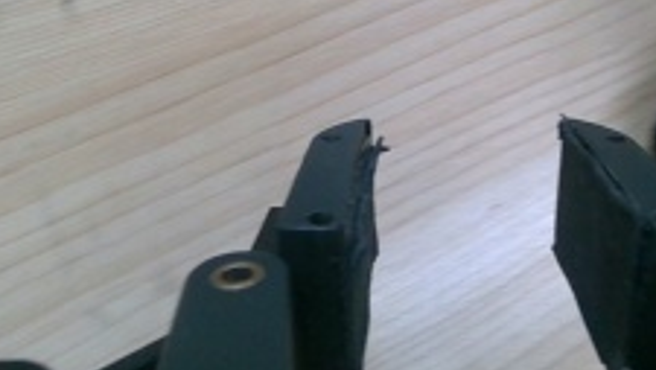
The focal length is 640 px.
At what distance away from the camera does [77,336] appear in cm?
16.0

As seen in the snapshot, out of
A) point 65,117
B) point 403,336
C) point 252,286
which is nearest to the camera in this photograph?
point 252,286

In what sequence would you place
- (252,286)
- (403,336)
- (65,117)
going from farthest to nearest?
1. (65,117)
2. (403,336)
3. (252,286)

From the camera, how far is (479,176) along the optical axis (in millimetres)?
174

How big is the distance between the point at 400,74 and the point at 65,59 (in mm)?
100

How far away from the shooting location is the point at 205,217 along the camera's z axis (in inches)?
6.77

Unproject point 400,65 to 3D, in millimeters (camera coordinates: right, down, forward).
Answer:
(23, -37, 191)

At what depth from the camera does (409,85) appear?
7.40 inches

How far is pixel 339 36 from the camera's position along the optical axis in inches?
7.75

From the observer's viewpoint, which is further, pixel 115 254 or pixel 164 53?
pixel 164 53

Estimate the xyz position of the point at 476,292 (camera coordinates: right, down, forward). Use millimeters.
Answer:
(38, 27, 160)

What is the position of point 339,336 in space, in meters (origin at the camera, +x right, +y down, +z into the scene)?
(0.002, 0.018, 0.080)

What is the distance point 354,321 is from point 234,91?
0.392 ft

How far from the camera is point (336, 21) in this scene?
0.655 ft

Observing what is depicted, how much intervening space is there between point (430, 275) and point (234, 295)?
0.100m

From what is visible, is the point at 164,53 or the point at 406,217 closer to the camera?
the point at 406,217

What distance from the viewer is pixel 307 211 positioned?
7.9cm

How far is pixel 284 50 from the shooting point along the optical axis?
19.5 cm

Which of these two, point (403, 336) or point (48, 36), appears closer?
point (403, 336)

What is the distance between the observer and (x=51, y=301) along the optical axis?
164mm

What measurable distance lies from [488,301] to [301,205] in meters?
0.093

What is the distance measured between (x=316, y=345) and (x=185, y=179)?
10.5 cm
